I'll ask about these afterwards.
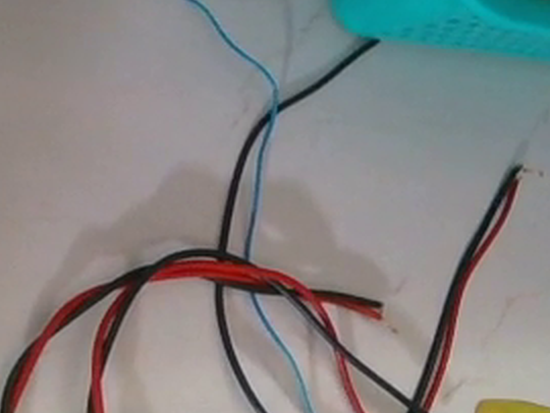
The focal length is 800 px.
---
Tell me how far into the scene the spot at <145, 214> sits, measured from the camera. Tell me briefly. Around 11.9in.
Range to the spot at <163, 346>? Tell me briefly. Looks like 11.7in.
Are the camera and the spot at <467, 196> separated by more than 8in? yep
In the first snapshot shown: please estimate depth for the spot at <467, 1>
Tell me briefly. That's 10.5in.
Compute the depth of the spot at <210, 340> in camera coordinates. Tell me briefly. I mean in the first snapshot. Roughly 12.1in from the viewpoint.
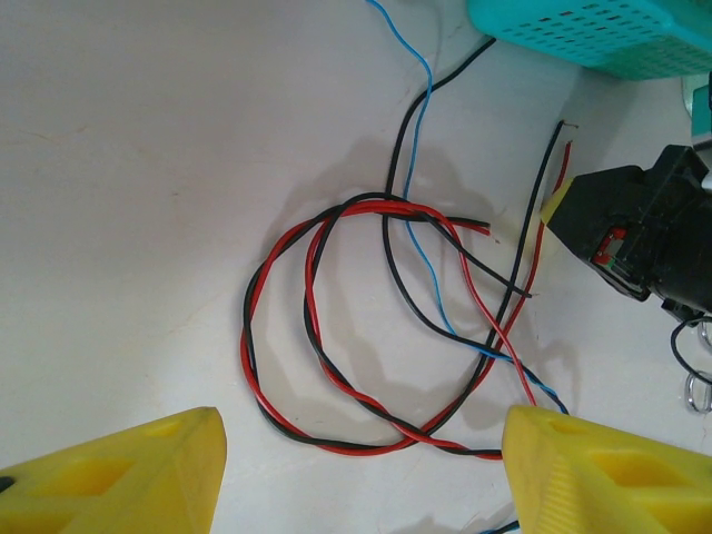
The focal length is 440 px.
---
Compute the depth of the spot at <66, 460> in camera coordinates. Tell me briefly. 2.7in or so.
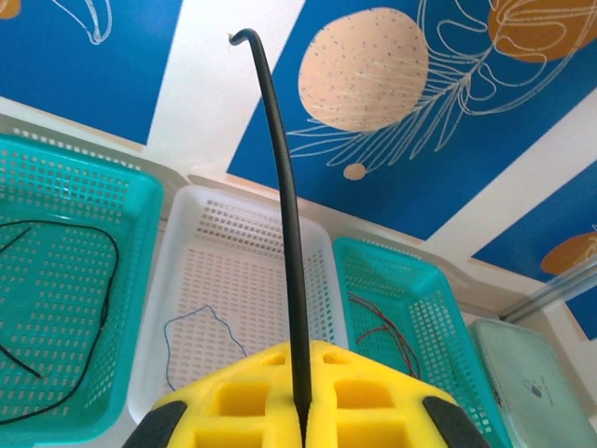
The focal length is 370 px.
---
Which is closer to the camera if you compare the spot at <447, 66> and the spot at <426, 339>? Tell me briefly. The spot at <447, 66> is closest.
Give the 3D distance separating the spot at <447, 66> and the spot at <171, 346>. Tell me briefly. It's about 20.5in.
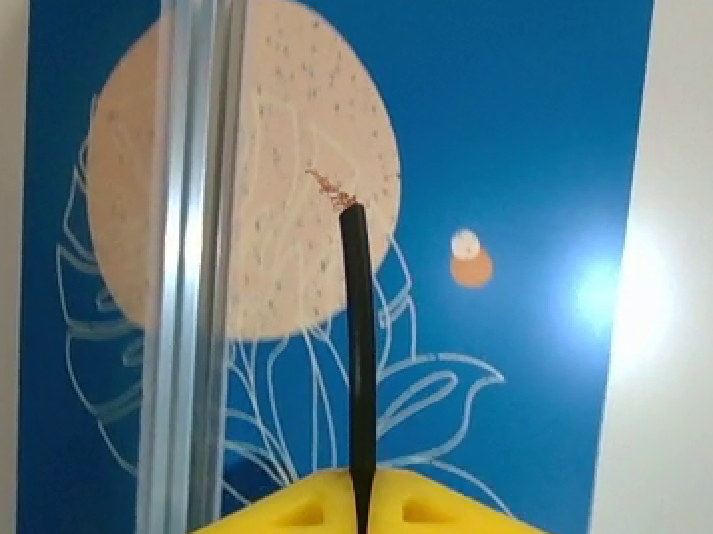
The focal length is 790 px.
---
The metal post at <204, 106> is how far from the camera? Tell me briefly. Close to 19.6in.
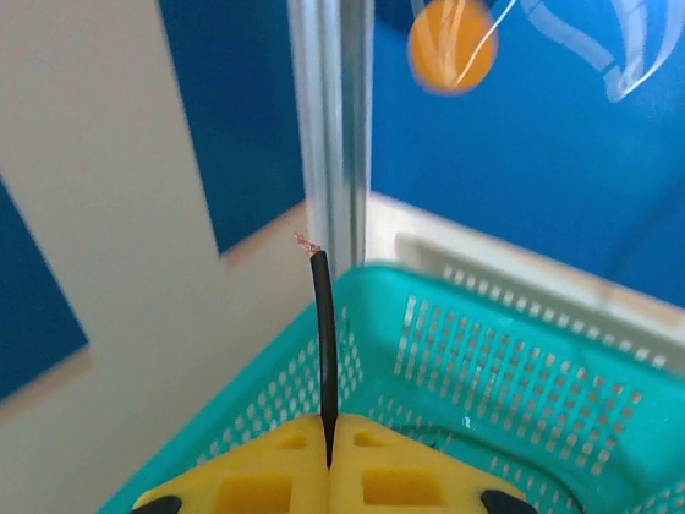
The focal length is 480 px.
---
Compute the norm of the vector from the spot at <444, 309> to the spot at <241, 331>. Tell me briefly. Approximately 6.8in.
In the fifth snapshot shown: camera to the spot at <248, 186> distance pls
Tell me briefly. Somewhere near 14.1in.
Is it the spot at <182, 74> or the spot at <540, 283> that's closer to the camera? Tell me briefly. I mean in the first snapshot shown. The spot at <182, 74> sits closer.
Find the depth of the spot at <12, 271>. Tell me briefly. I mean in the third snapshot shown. It's about 18.1in away.
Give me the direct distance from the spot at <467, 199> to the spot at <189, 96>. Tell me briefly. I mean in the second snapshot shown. It's about 6.7in.
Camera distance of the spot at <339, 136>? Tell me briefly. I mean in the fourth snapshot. Estimated at 19.3in.
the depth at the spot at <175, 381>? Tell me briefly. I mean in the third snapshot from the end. It's roughly 18.3in from the lens.
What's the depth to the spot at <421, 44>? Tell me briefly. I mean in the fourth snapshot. 18.1in from the camera.
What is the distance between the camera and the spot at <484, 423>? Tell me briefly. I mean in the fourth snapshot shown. I'd say 18.5in.
